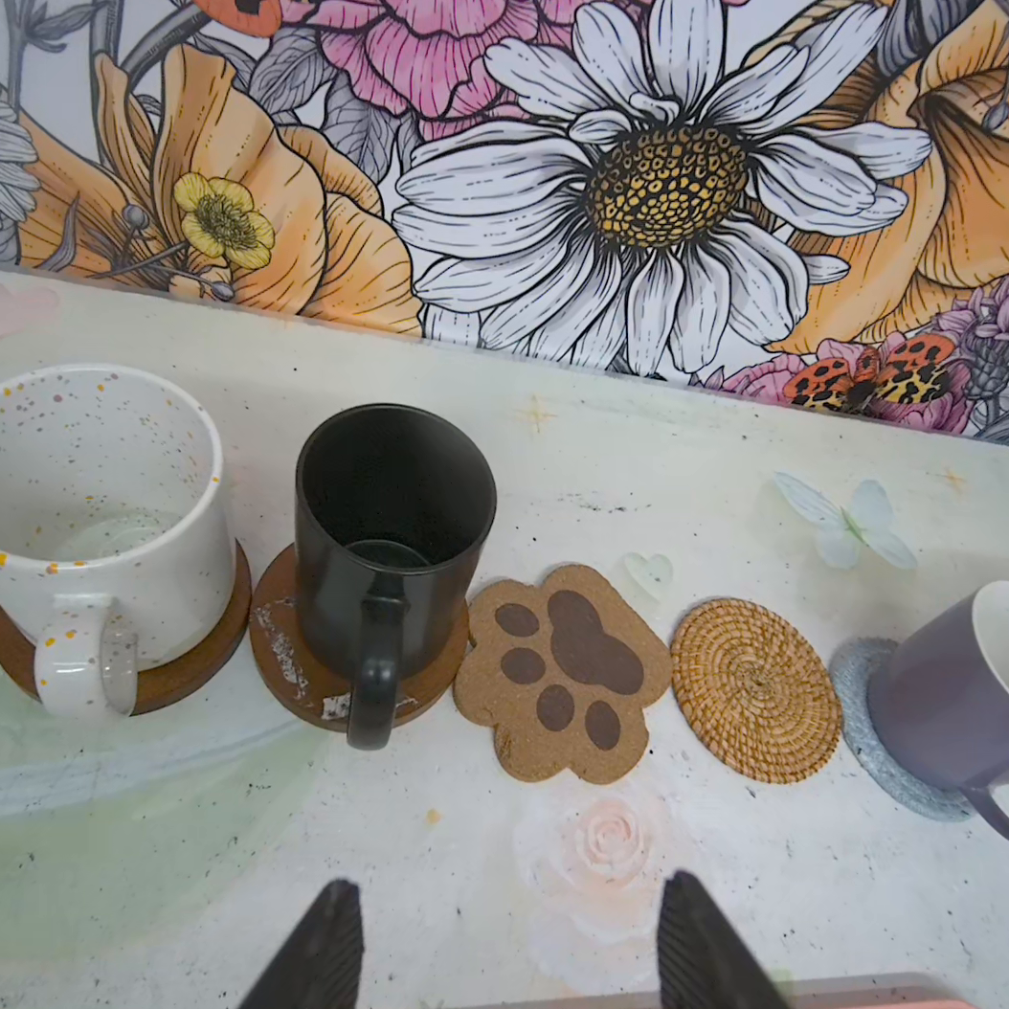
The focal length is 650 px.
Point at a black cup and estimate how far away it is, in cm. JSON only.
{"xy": [393, 481], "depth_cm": 30.8}
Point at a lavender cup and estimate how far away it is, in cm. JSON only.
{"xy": [999, 700], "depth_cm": 31.1}
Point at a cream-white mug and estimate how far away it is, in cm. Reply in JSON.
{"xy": [80, 464], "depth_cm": 27.6}
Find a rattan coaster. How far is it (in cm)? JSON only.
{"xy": [757, 700], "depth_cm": 37.5}
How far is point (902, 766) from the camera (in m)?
0.375
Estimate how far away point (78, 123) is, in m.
0.373
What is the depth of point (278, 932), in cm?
25.8
